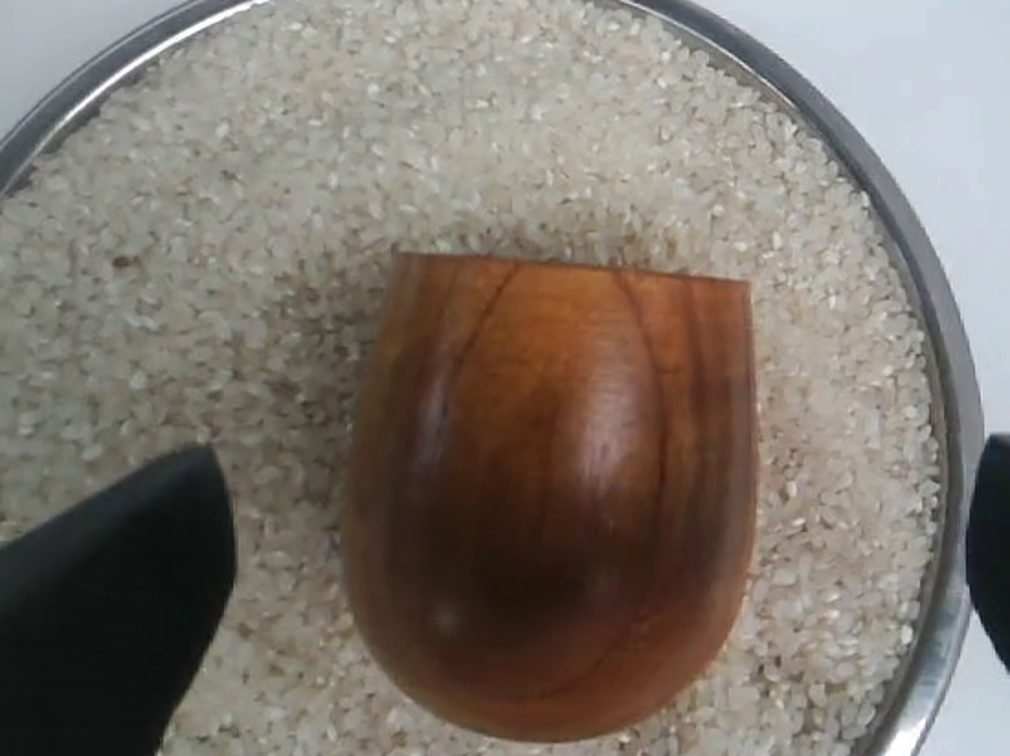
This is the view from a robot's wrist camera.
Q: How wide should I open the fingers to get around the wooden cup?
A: That'd be about 6.7 cm.
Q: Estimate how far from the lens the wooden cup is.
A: About 13.0 cm.
